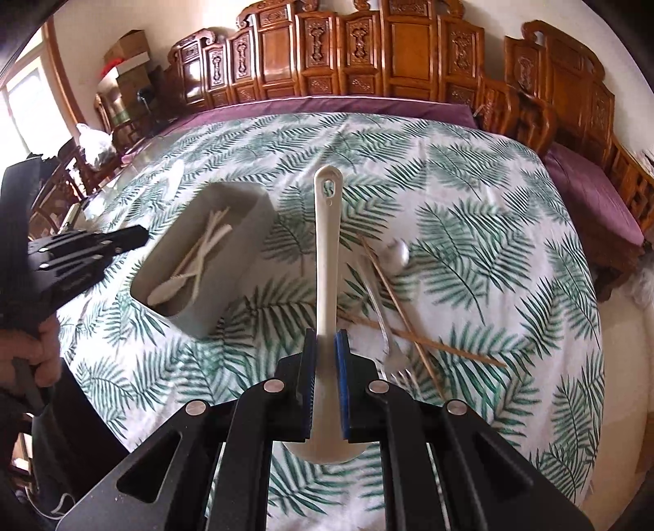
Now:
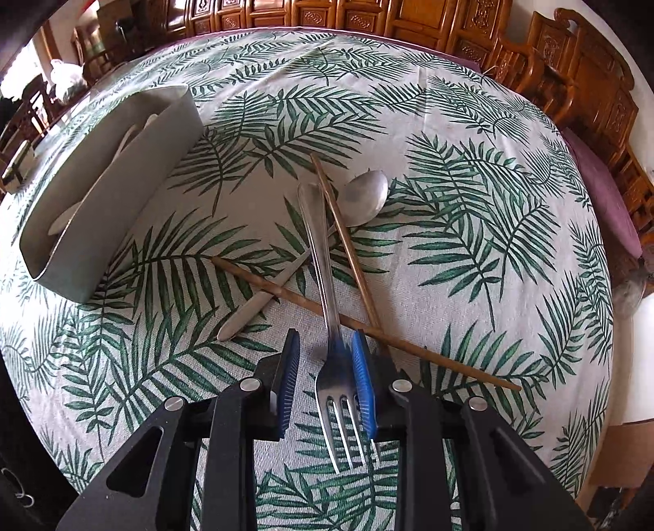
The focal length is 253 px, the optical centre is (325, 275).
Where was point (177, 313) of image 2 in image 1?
[290, 336]
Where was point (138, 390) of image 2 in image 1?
hidden
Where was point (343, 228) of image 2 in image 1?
[385, 278]
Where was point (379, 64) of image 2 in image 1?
[388, 143]
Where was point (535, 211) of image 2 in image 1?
[512, 242]
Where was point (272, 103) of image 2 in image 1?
hidden
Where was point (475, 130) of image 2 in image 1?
[464, 189]
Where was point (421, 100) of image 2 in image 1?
[423, 174]
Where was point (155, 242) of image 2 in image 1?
[263, 295]
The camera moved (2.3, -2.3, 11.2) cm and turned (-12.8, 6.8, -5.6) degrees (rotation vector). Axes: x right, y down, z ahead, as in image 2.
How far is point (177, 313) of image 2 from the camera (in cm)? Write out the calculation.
In image 1: (290, 336)
Lens distortion: too large to triangulate
Depth ≈ 13.6 cm
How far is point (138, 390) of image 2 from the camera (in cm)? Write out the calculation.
In image 1: hidden, so can't triangulate
Depth ≈ 11.5 cm
